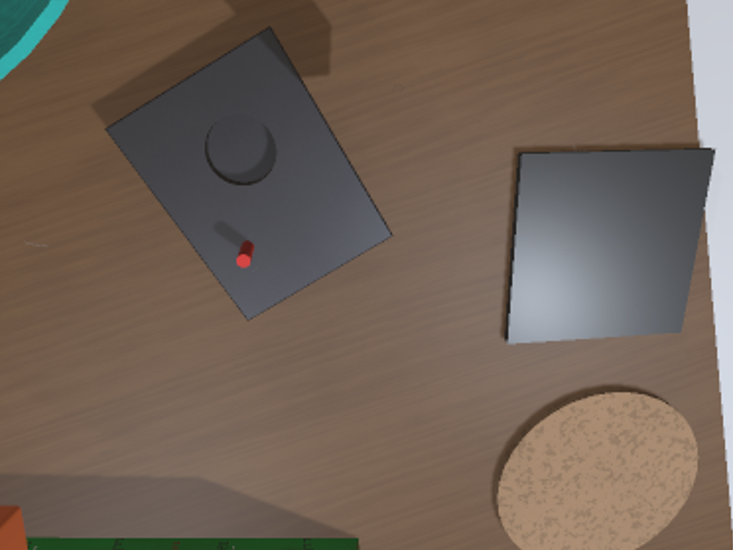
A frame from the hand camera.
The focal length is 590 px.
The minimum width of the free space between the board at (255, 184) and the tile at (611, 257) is 2 inches.
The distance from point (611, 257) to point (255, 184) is 5 inches.
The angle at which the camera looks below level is 70°.
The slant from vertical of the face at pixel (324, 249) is 90°.
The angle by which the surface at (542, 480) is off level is 0°.
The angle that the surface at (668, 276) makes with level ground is 0°.
